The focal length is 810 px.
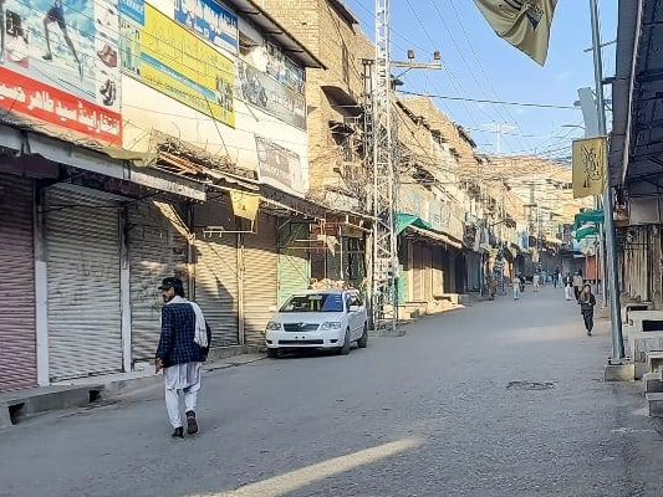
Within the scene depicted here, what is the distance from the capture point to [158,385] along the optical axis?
15.2 metres

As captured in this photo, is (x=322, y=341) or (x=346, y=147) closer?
(x=322, y=341)

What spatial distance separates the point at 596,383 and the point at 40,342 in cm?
909

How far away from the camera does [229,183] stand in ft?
57.7

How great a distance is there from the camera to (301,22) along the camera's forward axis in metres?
30.4

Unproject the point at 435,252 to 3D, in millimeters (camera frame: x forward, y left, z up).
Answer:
(50632, -6560, -273)

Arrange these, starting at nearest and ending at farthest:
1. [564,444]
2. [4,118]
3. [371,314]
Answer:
[564,444]
[4,118]
[371,314]

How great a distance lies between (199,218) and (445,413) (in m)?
10.9

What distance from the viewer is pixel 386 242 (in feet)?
99.8

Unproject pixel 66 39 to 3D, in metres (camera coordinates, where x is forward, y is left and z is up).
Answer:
(13.98, 4.51, 3.57)

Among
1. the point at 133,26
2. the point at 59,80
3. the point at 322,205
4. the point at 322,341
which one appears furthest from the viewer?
the point at 322,205

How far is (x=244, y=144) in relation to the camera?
2154cm

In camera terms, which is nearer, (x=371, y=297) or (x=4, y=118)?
(x=4, y=118)

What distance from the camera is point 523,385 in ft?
42.6

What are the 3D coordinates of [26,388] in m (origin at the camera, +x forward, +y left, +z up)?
(12.90, 4.78, -2.20)

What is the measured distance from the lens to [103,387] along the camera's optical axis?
13.6 metres

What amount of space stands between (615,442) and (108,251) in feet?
35.0

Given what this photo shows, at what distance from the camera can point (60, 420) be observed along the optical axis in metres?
11.2

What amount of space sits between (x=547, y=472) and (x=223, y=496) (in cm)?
278

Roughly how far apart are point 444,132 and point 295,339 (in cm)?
3282

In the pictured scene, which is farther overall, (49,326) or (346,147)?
(346,147)

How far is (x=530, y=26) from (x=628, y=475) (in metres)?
3.82

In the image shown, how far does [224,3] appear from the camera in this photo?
833 inches
